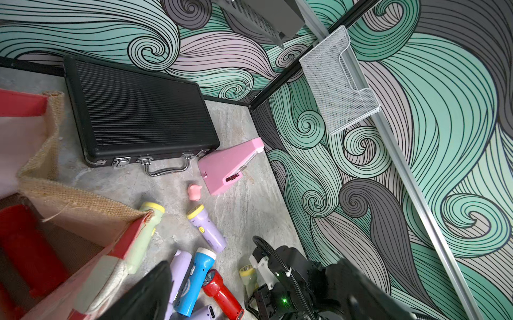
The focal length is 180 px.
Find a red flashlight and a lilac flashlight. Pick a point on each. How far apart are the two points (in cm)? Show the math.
Red flashlight: pixel (214, 288), depth ~ 40.0 cm
Lilac flashlight: pixel (198, 218), depth ~ 43.4 cm
Difference in the image plane ~ 14.4 cm
Depth difference = 43.4 - 40.0 = 3.4 cm
Total distance = sqrt(difference in the image plane**2 + depth difference**2) = sqrt(14.4**2 + 3.4**2) = 14.8 cm
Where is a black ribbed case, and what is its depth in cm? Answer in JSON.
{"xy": [141, 112], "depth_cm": 40.7}
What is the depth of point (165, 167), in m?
0.462
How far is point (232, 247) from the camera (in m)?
0.512
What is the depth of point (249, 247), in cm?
55.1
